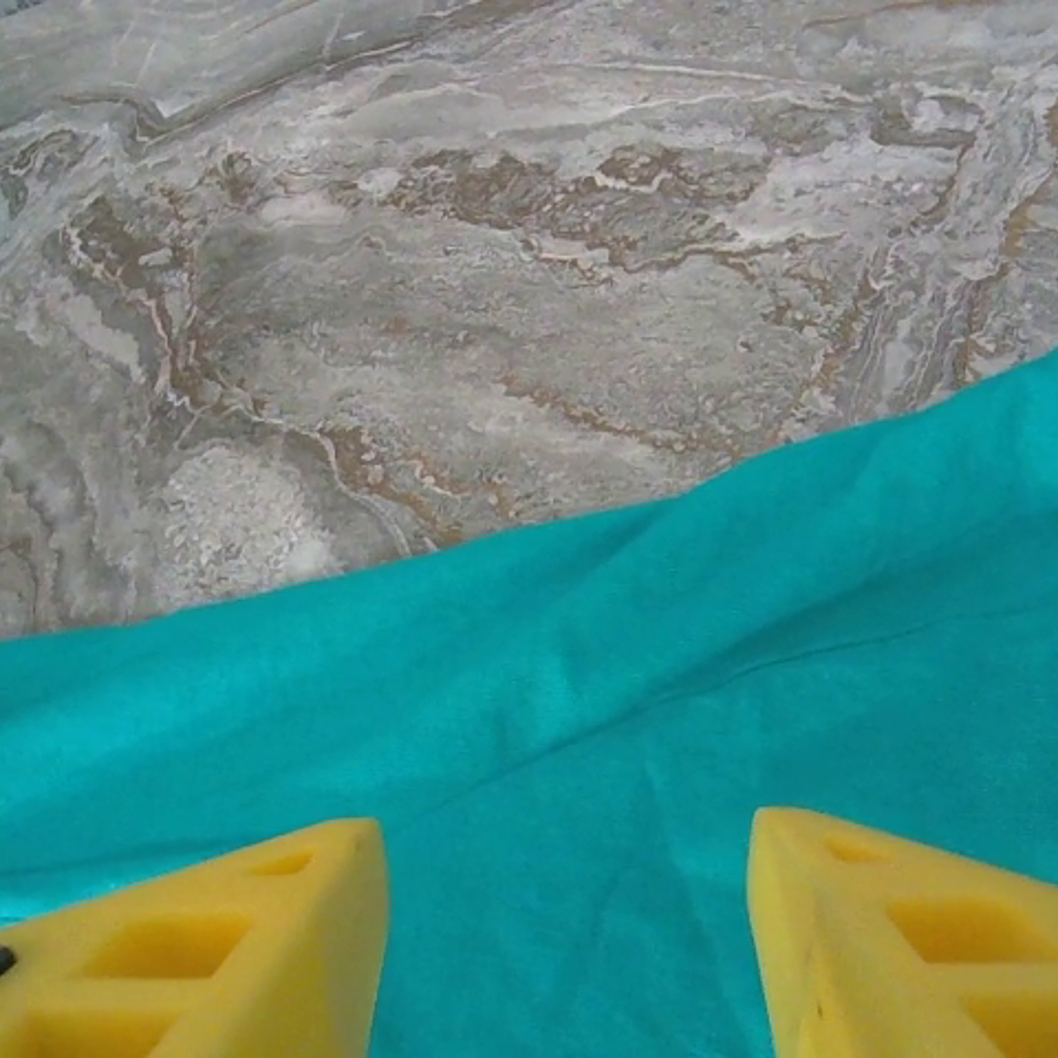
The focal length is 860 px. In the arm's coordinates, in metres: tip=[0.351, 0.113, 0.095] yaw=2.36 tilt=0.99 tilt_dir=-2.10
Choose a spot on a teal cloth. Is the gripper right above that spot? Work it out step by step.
Teal cloth: at (732, 664)
Spot straight below the gripper: (708, 910)
Offset right in the picture ~ 0.010 m
Offset up in the picture ~ 0.042 m
Picture right, in the arm's axes = (cos(yaw), sin(yaw)) = (cos(2.36), sin(2.36)) = (-0.710, 0.704)
Picture up, in the arm's axes = (-sin(yaw), cos(yaw)) = (-0.704, -0.710)
Move = offset right * picture right + offset up * picture up = 0.010 * (-0.710, 0.704) + 0.042 * (-0.704, -0.710) = (-0.037, -0.023) m
Goal = tip + move = (0.351, 0.113) + (-0.037, -0.023) = (0.314, 0.090) m
Distance to move = sqrt((-0.037)**2 + (-0.023)**2) = 0.044 m
Lined up (within 0.02 m)? 0.044 >= 0.02, so no
